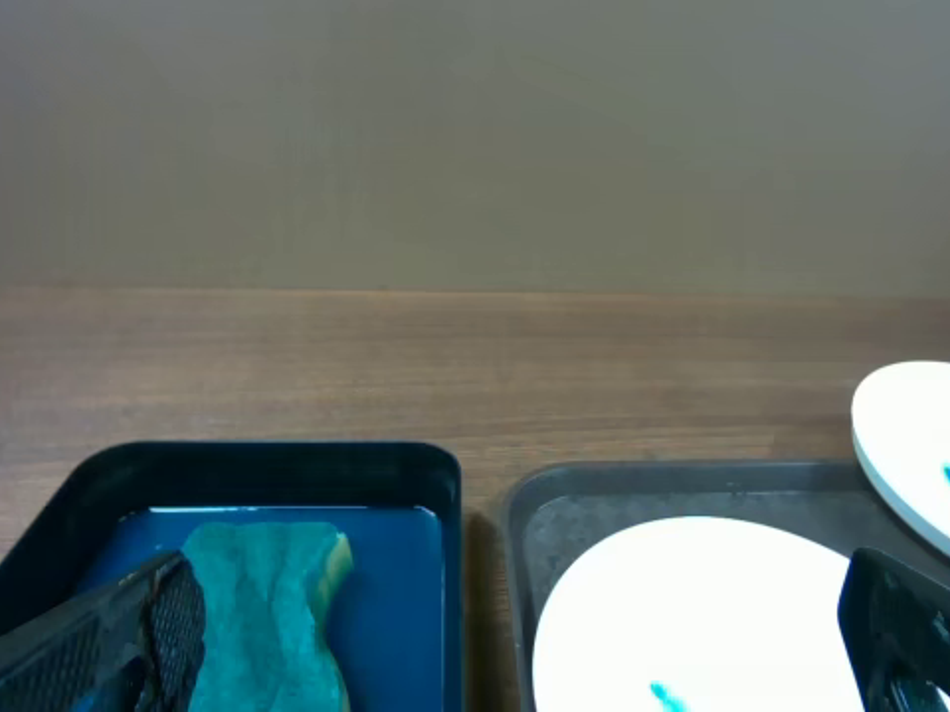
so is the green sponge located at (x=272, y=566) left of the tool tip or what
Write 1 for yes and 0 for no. 1
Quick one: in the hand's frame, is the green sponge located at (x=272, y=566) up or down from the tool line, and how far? 12.7 cm down
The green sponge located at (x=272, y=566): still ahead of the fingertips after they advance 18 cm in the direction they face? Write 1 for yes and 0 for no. 0
